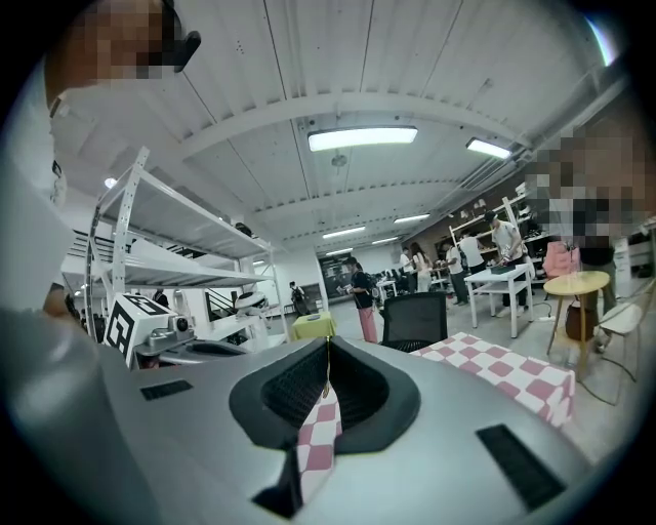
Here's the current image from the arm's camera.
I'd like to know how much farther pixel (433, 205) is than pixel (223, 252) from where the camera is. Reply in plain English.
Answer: Around 2.45 meters, I think.
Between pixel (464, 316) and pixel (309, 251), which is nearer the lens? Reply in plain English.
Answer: That's pixel (464, 316).
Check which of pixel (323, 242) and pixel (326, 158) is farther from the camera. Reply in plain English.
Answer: pixel (323, 242)
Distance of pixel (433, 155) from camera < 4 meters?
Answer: Yes
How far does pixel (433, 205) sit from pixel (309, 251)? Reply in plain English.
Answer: Roughly 4.32 meters.
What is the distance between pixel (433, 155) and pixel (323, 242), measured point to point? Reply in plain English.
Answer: My estimate is 3.67 meters.
